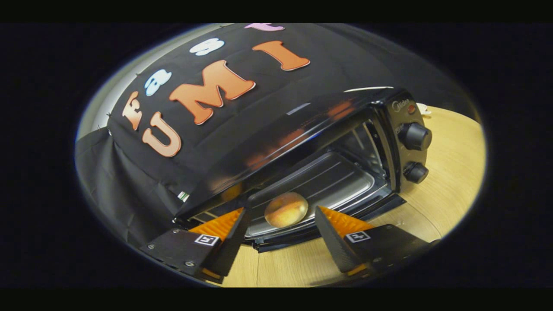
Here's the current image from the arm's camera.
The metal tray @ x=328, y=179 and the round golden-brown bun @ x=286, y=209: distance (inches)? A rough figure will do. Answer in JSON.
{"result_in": 4}
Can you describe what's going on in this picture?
A fisheye view shows a black toaster oven sitting on a light wooden surface, with a round golden-brown item near its opening. Two gripper fingers with orange ridged parts reach in from the bottom of the view. Behind the oven, colorful letters are stuck on a dark backdrop.
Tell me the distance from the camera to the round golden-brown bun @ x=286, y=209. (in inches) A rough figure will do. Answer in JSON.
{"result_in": 8}
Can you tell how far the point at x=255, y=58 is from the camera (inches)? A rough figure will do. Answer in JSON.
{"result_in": 20}
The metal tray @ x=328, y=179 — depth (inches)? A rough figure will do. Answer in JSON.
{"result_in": 9}
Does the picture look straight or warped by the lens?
Warped, with a fisheye look
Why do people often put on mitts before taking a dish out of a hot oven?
Mitts protect their hands from being burned.
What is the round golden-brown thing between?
It is between the two orange and black gripper fingers.
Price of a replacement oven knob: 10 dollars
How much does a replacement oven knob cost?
10 dollars
